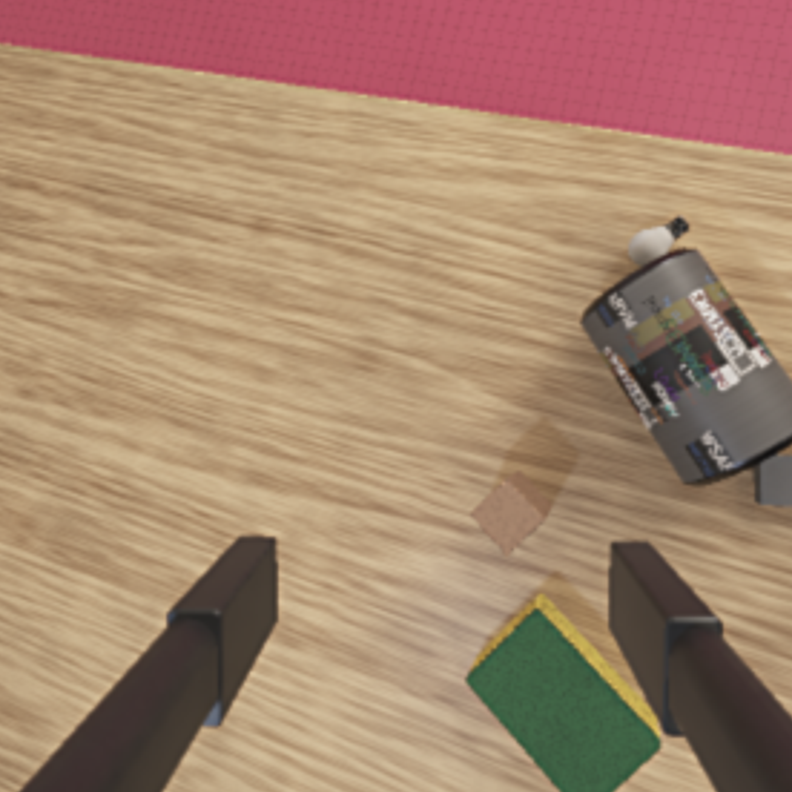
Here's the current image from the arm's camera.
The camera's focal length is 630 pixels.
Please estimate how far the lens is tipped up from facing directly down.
Around 17°
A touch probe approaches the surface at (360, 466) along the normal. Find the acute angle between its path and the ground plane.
Around 90°
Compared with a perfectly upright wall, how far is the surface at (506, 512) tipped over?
Around 89°
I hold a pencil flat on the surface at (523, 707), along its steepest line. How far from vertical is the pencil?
Around 90°
